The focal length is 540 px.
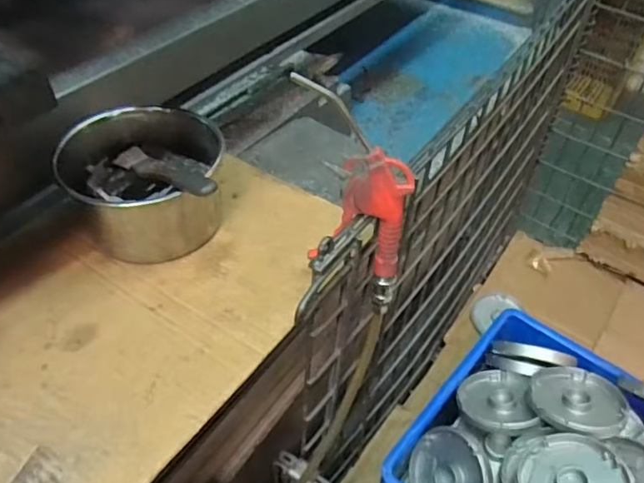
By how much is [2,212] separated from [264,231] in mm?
254

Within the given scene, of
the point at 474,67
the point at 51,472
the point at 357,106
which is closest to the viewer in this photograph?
the point at 51,472

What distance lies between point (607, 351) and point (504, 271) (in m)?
0.311

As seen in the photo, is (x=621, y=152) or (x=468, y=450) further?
(x=621, y=152)

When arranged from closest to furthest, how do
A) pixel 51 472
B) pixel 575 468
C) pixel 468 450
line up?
pixel 51 472
pixel 575 468
pixel 468 450

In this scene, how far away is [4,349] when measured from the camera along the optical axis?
0.464 metres

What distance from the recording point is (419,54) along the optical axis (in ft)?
3.638

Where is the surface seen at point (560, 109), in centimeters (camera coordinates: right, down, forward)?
(55.4, -30.7, 121.2)

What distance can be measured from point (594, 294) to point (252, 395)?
40.97 inches

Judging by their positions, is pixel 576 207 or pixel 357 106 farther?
pixel 576 207

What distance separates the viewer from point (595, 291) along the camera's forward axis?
1.334 metres

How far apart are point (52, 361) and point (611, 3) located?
1.115 metres

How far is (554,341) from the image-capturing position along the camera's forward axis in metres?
0.905

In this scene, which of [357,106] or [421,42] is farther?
[421,42]

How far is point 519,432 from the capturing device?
0.778 metres

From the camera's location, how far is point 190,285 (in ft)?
1.701

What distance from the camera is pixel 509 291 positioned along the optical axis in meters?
1.350

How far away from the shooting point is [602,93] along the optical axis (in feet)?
3.702

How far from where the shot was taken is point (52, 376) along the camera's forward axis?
0.446 metres

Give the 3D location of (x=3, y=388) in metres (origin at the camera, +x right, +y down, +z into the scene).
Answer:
(-0.248, 0.115, 0.440)

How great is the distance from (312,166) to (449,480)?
49.2 centimetres

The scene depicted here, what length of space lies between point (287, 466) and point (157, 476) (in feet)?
1.139

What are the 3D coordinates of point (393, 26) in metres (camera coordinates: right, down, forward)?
(0.171, -0.511, 1.263)
